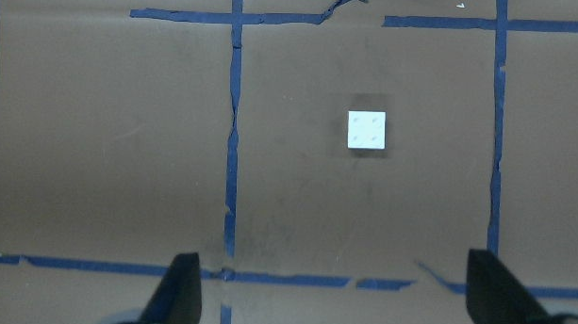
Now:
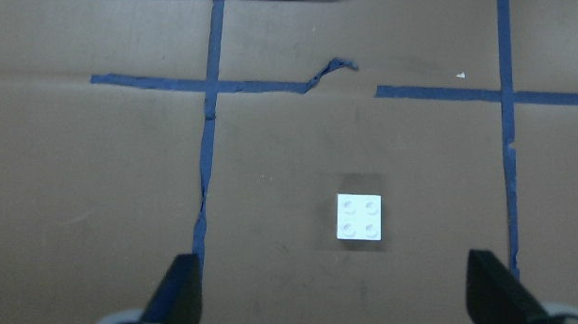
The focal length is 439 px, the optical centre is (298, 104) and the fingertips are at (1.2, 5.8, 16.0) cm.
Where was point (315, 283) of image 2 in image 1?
[329, 183]
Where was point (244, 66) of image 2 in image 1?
[265, 0]
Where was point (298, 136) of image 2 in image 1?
[314, 61]
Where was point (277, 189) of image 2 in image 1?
[297, 107]
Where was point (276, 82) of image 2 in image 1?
[294, 14]
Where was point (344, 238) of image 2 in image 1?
[354, 147]
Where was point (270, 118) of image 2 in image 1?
[289, 46]
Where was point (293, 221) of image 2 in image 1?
[311, 134]
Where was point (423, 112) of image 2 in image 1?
[425, 39]
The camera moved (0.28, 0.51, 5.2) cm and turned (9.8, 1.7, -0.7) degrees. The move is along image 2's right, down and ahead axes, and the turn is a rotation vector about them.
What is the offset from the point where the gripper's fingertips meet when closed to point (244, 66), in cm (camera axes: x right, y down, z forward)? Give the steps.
Same point in image 1: (265, 0)
Lens distortion: small
With the camera's turn undone = (265, 0) rotated by (-9.8, -1.7, 0.7) degrees = (254, 76)
Shift in x = 254 - 244 = 10 px
Pixels from centre = 254 - 298 = -44 px
Depth = (focal length * move right - pixels from centre * move ahead) / shift = (439 * 0.28 - (-44) * 5.2) / 10 = (122.92 - (-228.8)) / 10 = 351.72 / 10 = 35.2 cm
Right of the camera = (x - centre x) * depth / focal length = (244 - 298) * 35.2 / 439 = -4.3 cm
Down from the camera = (y - centre y) * depth / focal length = (66 - 104) * 35.2 / 439 = -3.0 cm
Offset = (right, down, depth) - fingertips = (-4.3, -3.0, 35.2) - (1.2, 5.8, 16.0) = (-5.5, -8.8, 19.2) cm
Between the fingers? no
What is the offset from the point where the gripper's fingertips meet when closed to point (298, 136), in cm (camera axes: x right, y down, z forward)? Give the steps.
Same point in image 1: (314, 61)
Lens distortion: small
With the camera's turn undone = (314, 61) rotated by (-9.8, -1.7, 0.7) degrees = (301, 136)
Shift in x = 301 - 298 = 3 px, too small to triangulate
Depth by eye ~ 35.0 cm
Right of the camera = (x - centre x) * depth / focal length = (298 - 298) * 35.0 / 439 = 0.0 cm
Down from the camera = (y - centre y) * depth / focal length = (136 - 104) * 35.0 / 439 = 2.6 cm
Offset = (right, down, depth) - fingertips = (0.0, 2.6, 35.0) - (1.2, 5.8, 16.0) = (-1.2, -3.2, 19.0) cm
Between the fingers? no
